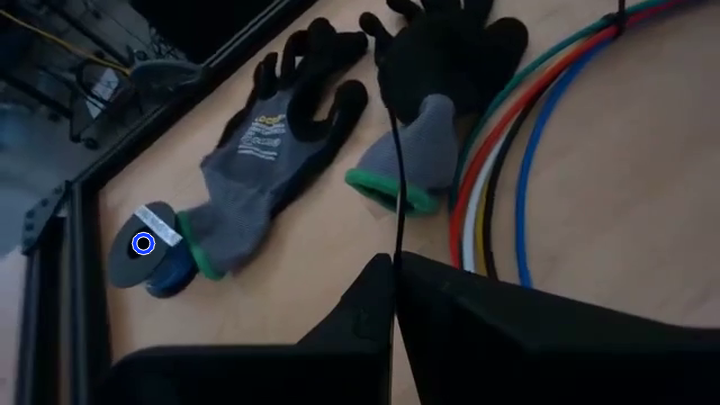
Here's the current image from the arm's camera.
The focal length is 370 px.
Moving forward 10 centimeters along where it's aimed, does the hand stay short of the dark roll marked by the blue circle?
yep
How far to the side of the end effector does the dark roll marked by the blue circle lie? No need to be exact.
left 18 centimeters
